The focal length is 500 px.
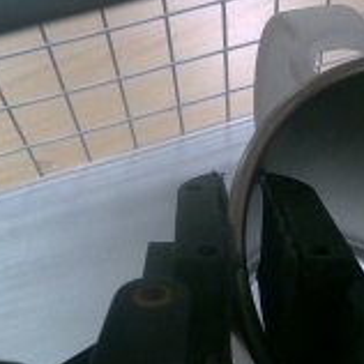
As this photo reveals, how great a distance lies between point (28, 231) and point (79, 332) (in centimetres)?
5.9

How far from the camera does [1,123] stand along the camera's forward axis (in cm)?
30.3

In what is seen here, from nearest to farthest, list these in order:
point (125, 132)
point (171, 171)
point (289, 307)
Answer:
1. point (289, 307)
2. point (171, 171)
3. point (125, 132)

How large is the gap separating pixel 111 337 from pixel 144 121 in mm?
229

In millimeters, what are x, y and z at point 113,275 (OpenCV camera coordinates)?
(-29, 40, 217)

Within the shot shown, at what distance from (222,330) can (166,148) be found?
0.606 feet

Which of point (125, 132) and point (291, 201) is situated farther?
point (125, 132)

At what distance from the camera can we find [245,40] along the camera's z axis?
0.33 m

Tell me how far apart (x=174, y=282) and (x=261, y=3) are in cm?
31.6

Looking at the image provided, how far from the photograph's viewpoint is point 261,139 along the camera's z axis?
4.36 inches

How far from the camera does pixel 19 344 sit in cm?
20.2

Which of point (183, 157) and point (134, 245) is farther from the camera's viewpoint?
point (183, 157)

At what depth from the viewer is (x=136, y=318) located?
6.7cm

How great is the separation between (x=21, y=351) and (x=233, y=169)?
0.12 m

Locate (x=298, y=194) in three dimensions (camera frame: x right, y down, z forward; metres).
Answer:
(0.024, 0.003, 0.101)

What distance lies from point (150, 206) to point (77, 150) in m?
0.07

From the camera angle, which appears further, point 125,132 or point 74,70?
point 74,70

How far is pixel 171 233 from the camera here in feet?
0.74

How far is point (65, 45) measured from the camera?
1.128 feet

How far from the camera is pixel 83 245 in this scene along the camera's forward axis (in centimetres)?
22.8

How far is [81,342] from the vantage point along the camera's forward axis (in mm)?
200

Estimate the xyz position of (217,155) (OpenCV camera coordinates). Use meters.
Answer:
(0.018, -0.013, 0.253)

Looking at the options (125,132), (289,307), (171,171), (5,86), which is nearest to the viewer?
(289,307)
